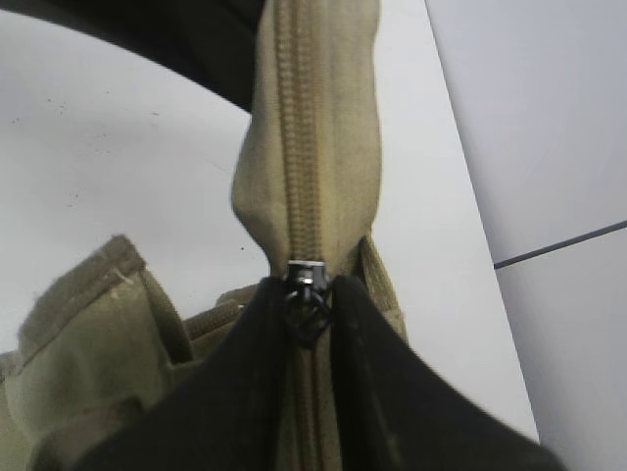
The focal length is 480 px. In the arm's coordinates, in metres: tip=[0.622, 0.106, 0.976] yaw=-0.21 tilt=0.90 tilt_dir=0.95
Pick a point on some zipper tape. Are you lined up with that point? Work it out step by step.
Zipper tape: at (299, 147)
Spot straight below the gripper: (149, 374)
Offset right in the image ≈ -0.018 m, ignoring height (the point only appears right of the landing spot because of the viewpoint)
Offset up in the image ≈ 0.030 m
Image right, in the arm's axes = (cos(yaw), sin(yaw)) = (cos(-0.21), sin(-0.21)) = (0.978, -0.208)
Image up, in the arm's axes = (-sin(yaw), cos(yaw)) = (0.208, 0.978)
Move = offset right × image right + offset up × image up = -0.018 × (0.978, -0.208) + 0.030 × (0.208, 0.978) = (-0.011, 0.033) m
Target = tip + move = (0.622, 0.106) + (-0.011, 0.033) = (0.611, 0.139) m
Length of the move = √((-0.011)² + 0.033²) = 0.035 m
Lined up (within 0.02 m)? 0.035 ≥ 0.02, so no
